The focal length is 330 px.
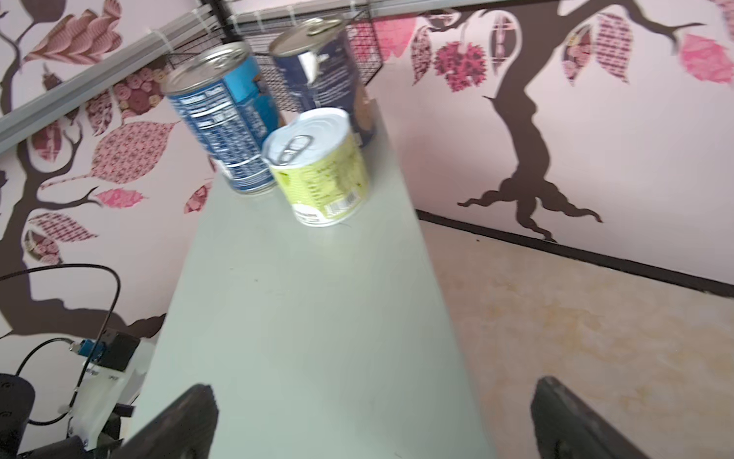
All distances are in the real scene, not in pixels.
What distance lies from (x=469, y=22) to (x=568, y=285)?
42.2 centimetres

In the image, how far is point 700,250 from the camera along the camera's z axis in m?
0.499

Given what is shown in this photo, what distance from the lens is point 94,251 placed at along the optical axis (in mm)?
602

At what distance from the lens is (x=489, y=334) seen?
1.761 feet

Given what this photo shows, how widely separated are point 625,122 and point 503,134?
16.5cm

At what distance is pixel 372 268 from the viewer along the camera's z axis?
23.7 cm

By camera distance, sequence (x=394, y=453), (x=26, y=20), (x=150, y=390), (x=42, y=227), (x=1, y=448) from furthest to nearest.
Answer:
(x=42, y=227) > (x=26, y=20) > (x=1, y=448) > (x=150, y=390) > (x=394, y=453)

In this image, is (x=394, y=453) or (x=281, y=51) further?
(x=281, y=51)

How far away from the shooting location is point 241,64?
0.905ft

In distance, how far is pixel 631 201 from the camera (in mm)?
509

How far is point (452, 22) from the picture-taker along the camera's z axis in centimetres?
46.3

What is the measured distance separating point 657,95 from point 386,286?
0.441 m

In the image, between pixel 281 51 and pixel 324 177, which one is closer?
pixel 324 177

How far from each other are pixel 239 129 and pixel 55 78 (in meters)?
0.440

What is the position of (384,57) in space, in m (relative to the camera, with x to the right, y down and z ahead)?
(0.031, -0.283, 0.560)

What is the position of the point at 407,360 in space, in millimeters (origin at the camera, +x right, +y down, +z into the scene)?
(23, 68, 188)

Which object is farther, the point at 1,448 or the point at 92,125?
the point at 92,125

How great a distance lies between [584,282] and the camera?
1.785 ft

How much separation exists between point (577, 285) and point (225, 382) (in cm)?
55.0

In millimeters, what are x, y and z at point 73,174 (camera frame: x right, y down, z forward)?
(-486, -86, 550)

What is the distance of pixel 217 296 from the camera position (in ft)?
0.864

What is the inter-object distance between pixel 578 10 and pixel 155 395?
0.549 metres

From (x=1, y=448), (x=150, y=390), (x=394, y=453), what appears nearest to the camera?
(x=394, y=453)
